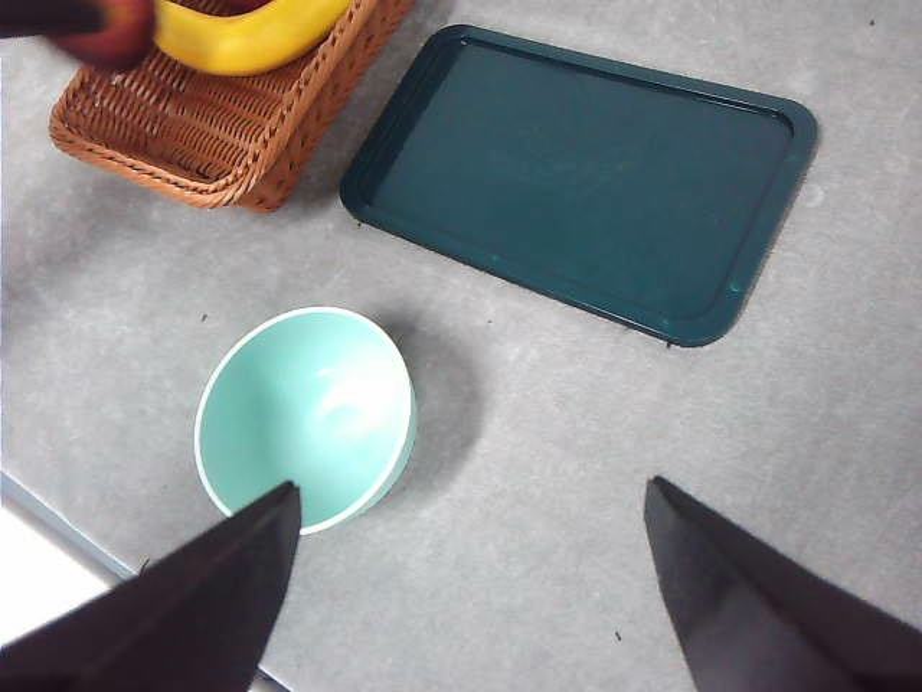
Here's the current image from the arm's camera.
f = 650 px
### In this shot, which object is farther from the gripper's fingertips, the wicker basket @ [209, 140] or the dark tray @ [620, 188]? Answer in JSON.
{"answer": "wicker basket"}

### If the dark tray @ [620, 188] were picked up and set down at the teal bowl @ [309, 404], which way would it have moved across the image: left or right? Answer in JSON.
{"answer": "left"}

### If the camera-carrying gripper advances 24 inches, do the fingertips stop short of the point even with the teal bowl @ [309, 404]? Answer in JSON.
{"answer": false}

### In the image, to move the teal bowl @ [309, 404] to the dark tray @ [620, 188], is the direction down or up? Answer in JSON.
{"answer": "up"}

